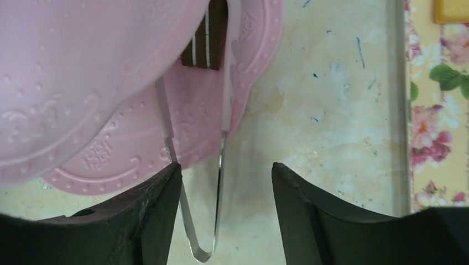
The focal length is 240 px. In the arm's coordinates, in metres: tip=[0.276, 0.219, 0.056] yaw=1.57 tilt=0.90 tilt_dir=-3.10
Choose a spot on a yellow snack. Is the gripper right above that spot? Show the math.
Yellow snack: pixel (445, 12)
Where the gripper would land: (231, 161)
Offset right in the picture ≈ 0.153 m
Offset up in the picture ≈ 0.107 m
Picture right, in the arm's axes = (cos(yaw), sin(yaw)) = (cos(1.57), sin(1.57)) = (0.001, 1.000)
Picture up, in the arm's axes = (-sin(yaw), cos(yaw)) = (-1.000, 0.001)
Move = offset right * picture right + offset up * picture up = 0.153 * (0.001, 1.000) + 0.107 * (-1.000, 0.001) = (-0.107, 0.153) m
Target = tip + move = (0.276, 0.219) + (-0.107, 0.153) = (0.169, 0.372) m
Distance to move = sqrt((-0.107)^2 + 0.153^2) = 0.187 m
Lined up (within 0.02 m)? 0.187 >= 0.02, so no
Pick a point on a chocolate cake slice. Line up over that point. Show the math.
Chocolate cake slice: pixel (202, 53)
Where the gripper would land: (231, 161)
Offset right in the picture ≈ -0.021 m
Offset up in the picture ≈ 0.081 m
Picture right, in the arm's axes = (cos(yaw), sin(yaw)) = (cos(1.57), sin(1.57)) = (0.001, 1.000)
Picture up, in the arm's axes = (-sin(yaw), cos(yaw)) = (-1.000, 0.001)
Move = offset right * picture right + offset up * picture up = -0.021 * (0.001, 1.000) + 0.081 * (-1.000, 0.001) = (-0.081, -0.021) m
Target = tip + move = (0.276, 0.219) + (-0.081, -0.021) = (0.195, 0.198) m
Distance to move = sqrt((-0.081)^2 + (-0.021)^2) = 0.084 m
Already lined up (within 0.02 m)? 0.084 >= 0.02, so no
